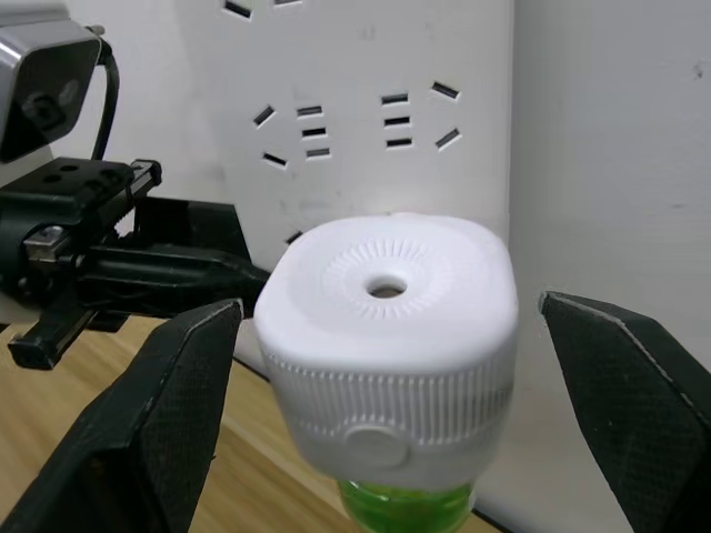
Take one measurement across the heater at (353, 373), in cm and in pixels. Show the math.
Physical size ≈ 5.2 cm
Edge pixels: (267, 373), (513, 373)
Size in the image = 513 - 267 = 246 px
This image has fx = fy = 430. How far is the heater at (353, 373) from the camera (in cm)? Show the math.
Depth = focal length · physical size / size in the image = 430 · 5.2 / 246 = 9.1 cm
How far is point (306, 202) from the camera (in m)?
0.13
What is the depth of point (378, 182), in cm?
12.3
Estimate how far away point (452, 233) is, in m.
0.11
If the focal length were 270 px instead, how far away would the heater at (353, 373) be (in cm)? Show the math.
Depth = focal length · physical size / size in the image = 270 · 5.2 / 246 = 5.7 cm
